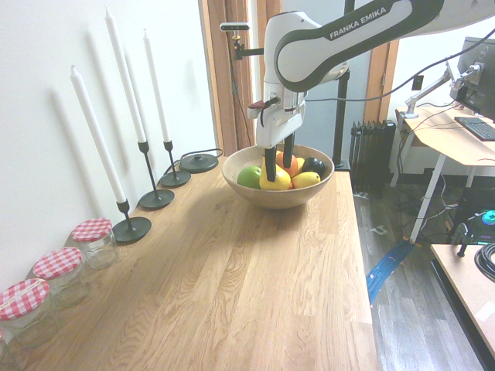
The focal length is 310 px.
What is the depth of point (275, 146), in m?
0.682
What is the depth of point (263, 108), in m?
0.608
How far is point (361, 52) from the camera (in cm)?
46.0
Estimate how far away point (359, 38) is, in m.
0.451
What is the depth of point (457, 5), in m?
0.406
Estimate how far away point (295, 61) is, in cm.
49.8
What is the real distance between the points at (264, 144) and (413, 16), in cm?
32.7
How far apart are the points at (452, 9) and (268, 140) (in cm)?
35.0
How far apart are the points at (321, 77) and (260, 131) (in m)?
0.173
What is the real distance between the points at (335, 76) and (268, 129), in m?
0.159
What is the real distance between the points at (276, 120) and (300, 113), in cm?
13.6
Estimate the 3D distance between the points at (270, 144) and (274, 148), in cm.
4.2
